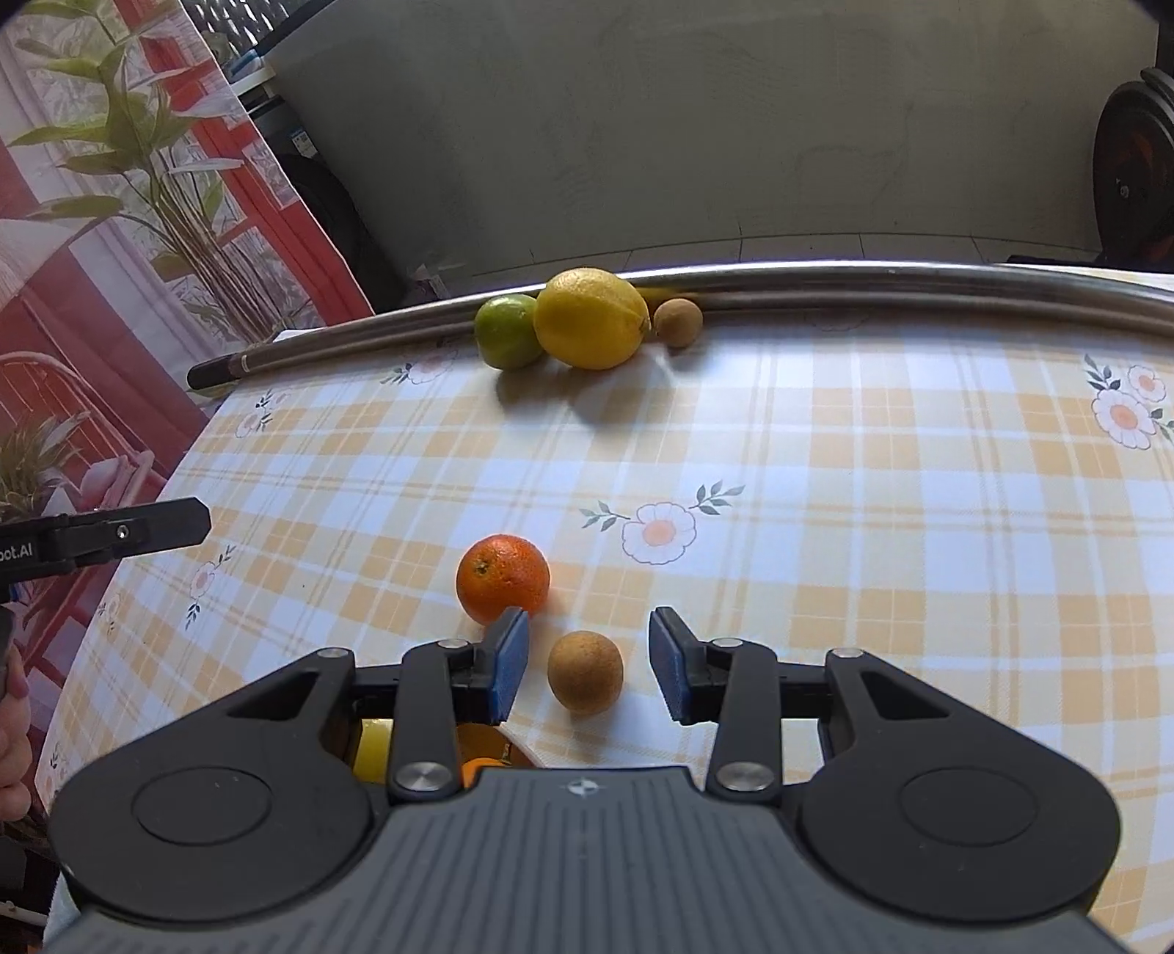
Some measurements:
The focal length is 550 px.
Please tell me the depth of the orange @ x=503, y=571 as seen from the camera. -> 0.203 m.
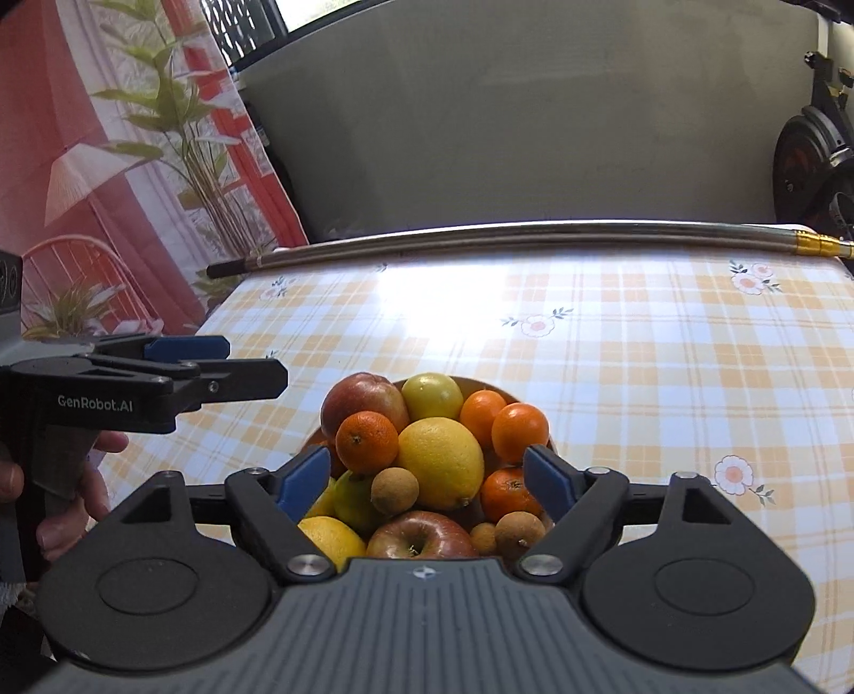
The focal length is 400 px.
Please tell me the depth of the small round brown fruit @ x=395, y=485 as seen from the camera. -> 0.209 m.
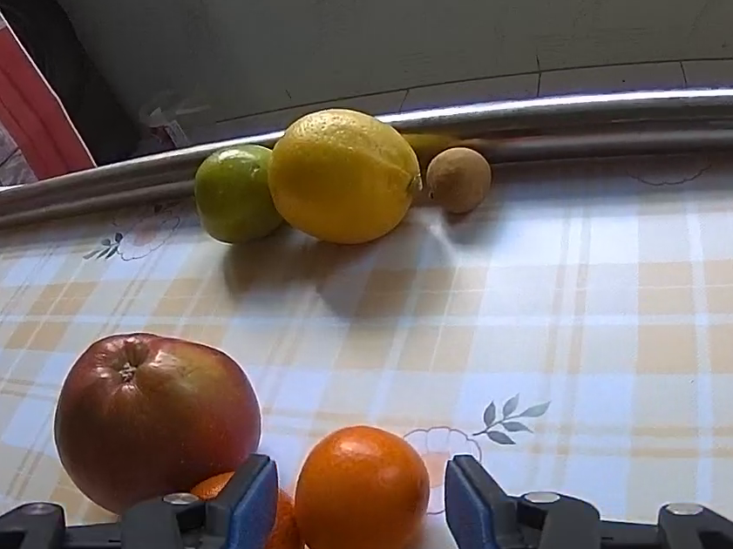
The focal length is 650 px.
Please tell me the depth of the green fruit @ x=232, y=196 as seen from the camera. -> 0.286 m.
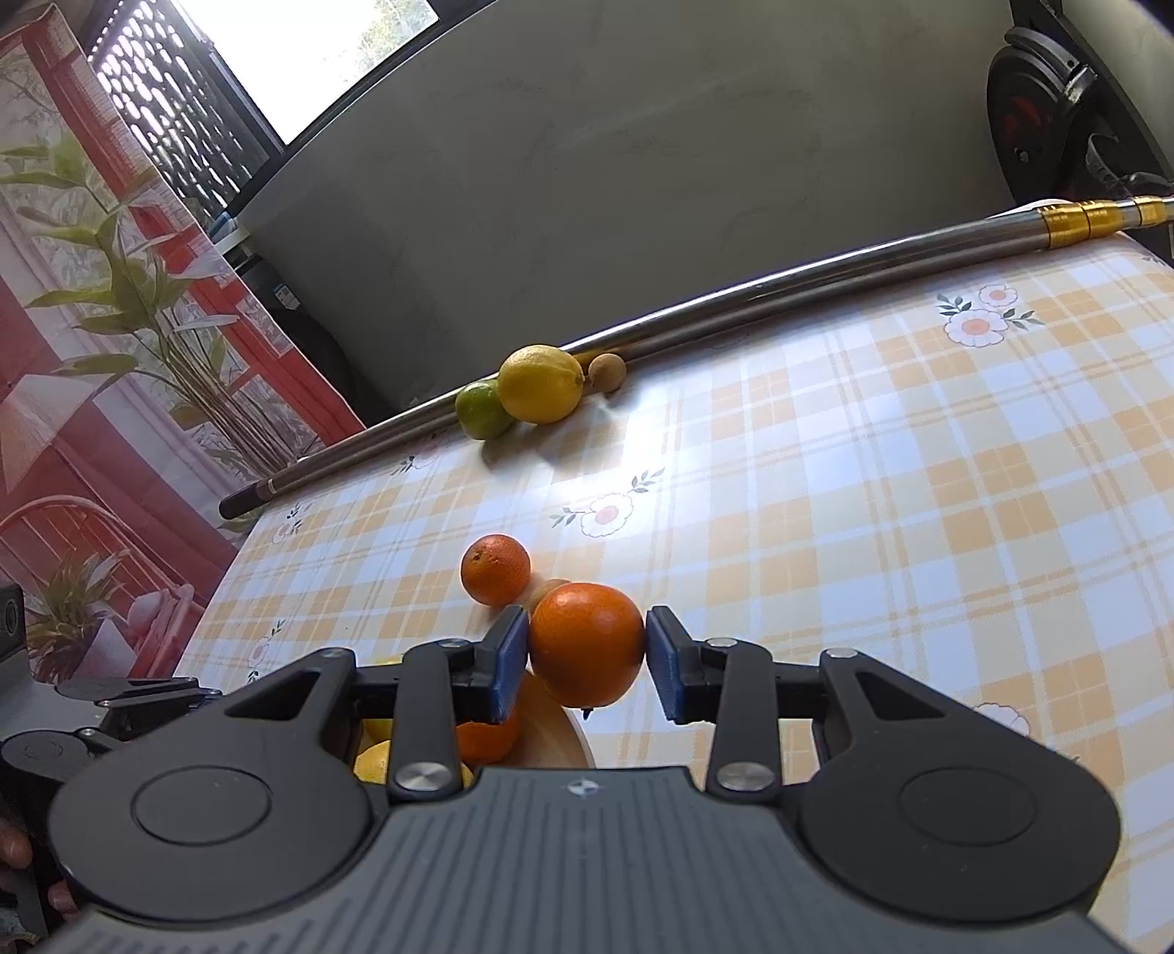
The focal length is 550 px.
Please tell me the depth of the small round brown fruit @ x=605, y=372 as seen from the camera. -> 0.375 m.
